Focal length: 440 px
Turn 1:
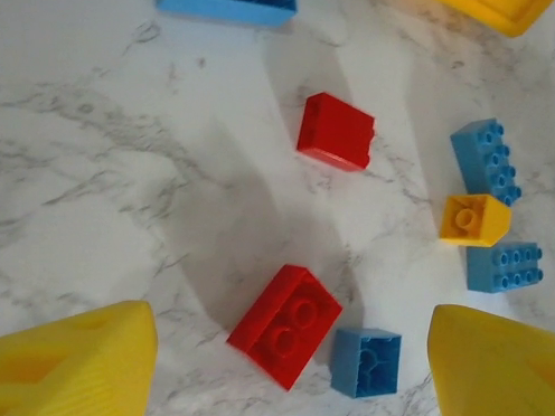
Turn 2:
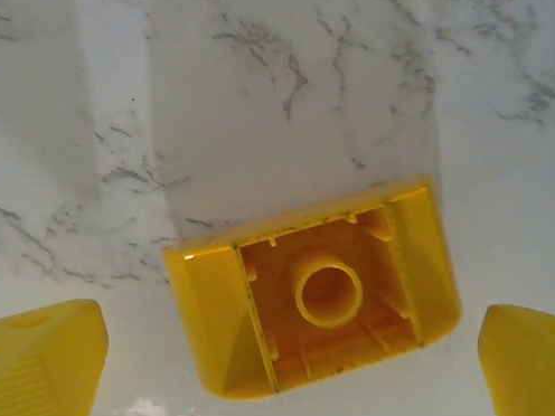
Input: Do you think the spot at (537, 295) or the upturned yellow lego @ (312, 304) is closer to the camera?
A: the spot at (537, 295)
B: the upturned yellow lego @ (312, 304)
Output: B
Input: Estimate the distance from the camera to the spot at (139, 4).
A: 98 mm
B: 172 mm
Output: A
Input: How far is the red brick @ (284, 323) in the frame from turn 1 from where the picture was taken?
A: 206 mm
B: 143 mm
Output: A
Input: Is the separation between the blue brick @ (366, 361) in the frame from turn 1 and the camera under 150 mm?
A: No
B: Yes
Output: A
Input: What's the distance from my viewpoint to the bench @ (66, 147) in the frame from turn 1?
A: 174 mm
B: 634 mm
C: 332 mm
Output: A
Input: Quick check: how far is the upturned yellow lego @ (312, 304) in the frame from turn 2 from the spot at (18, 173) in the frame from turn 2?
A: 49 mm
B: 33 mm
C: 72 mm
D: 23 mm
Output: C
